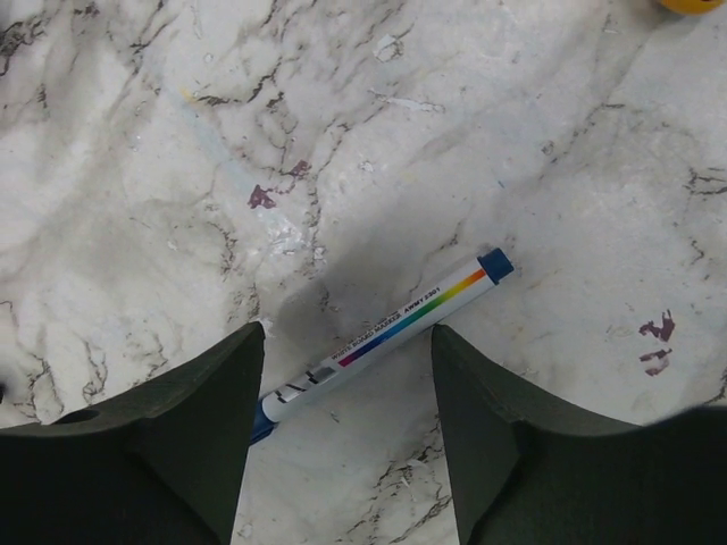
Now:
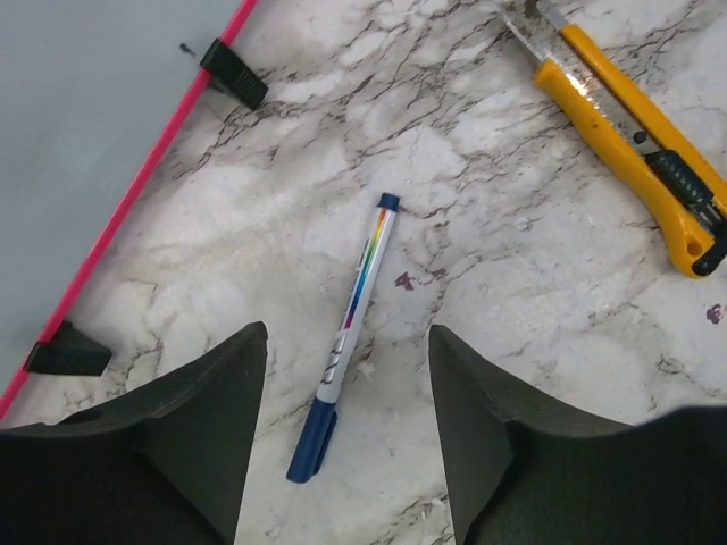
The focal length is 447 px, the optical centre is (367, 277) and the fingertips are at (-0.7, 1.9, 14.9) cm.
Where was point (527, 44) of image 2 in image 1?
out of view
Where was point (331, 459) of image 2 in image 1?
[270, 442]
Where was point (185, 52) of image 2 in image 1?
out of view
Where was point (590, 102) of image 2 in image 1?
out of view
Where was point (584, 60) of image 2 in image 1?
out of view
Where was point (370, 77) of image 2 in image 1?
out of view
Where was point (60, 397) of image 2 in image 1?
out of view
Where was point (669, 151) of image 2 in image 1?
out of view
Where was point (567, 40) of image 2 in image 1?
out of view
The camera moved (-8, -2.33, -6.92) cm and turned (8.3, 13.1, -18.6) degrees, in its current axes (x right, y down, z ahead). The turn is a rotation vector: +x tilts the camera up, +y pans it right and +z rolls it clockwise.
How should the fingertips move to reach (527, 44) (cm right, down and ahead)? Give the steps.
In image 1: out of view, so can't triangulate
Estimated depth ≈ 19.0 cm
Right of the camera = (x - centre x) * depth / focal length = (527 - 367) * 19.0 / 447 = 6.8 cm
Down from the camera = (y - centre y) * depth / focal length = (44 - 277) * 19.0 / 447 = -9.9 cm
Offset = (right, down, depth) - fingertips = (6.8, -9.9, 19.0) - (-0.7, 1.9, 14.9) = (7.5, -11.8, 4.1) cm
Between the fingers? no
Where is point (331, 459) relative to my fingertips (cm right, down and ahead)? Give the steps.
In image 1: (270, 442)
Lens distortion: small
With the camera's turn undone = (270, 442) rotated by (-8.3, -13.1, 18.6) degrees = (77, 475)
Disparity in x = 77 - 331 = -254 px
Pixels from centre = 77 - 367 = -290 px
Depth = (focal length * move right - pixels from centre * move ahead) / disparity = (447 * (-8) - (-290) * (-6.92)) / (-254) = (-3576 - 2006.8) / (-254) = -5582.8 / (-254) = 22.0 cm
Right of the camera = (x - centre x) * depth / focal length = (331 - 367) * 22.0 / 447 = -1.8 cm
Down from the camera = (y - centre y) * depth / focal length = (459 - 277) * 22.0 / 447 = 9.0 cm
Offset = (right, down, depth) - fingertips = (-1.8, 9.0, 22.0) - (-0.7, 1.9, 14.9) = (-1.1, 7.1, 7.1) cm
Between the fingers? no
